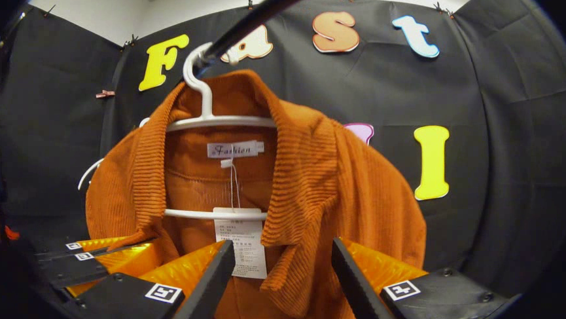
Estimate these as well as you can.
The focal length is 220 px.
The depth at the surface at (124, 182) is 171 mm.
Of the surface at (114, 204) and the surface at (216, 4), the more distant from the viewpoint is the surface at (216, 4).
The surface at (139, 81) sits 787 mm from the camera.
Between the surface at (400, 106) and the surface at (209, 40), the more distant from the lens is the surface at (209, 40).
Measured from the camera, the surface at (383, 221) is 166 mm away.
A string stretched from the surface at (209, 40) to the surface at (383, 221) would measure 984 mm.
